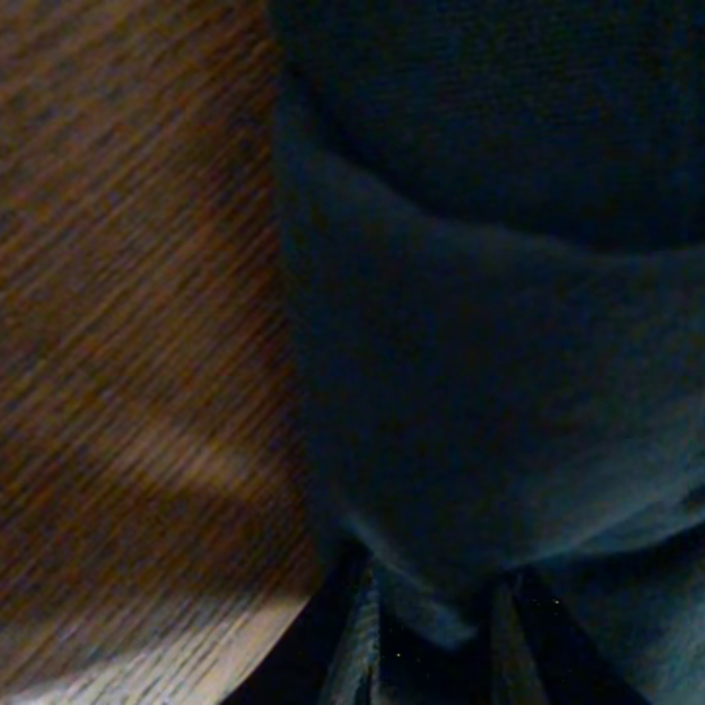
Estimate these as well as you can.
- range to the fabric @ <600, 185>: 8cm
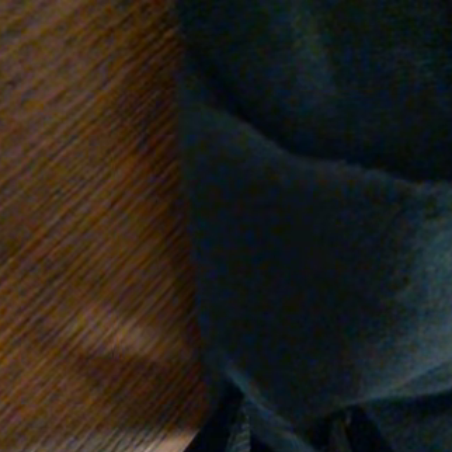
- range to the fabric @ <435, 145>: 7cm
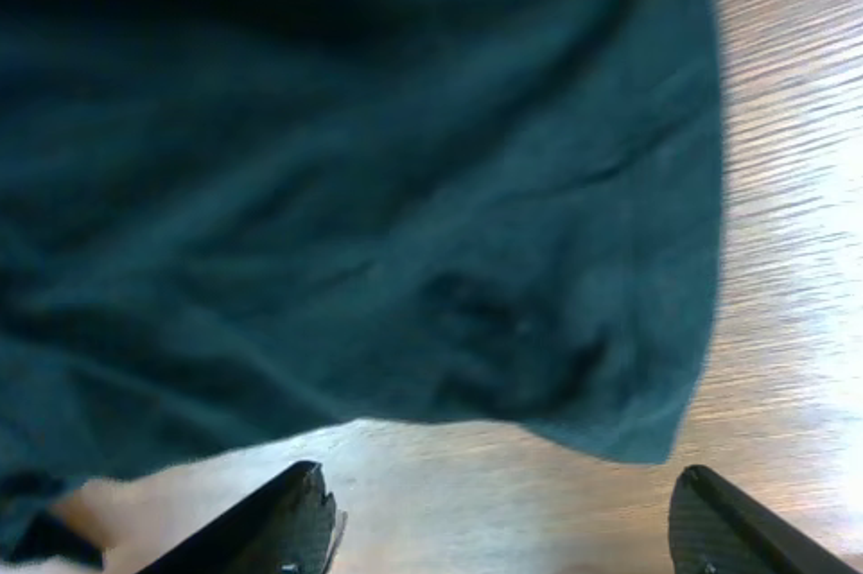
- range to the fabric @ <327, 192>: 18cm
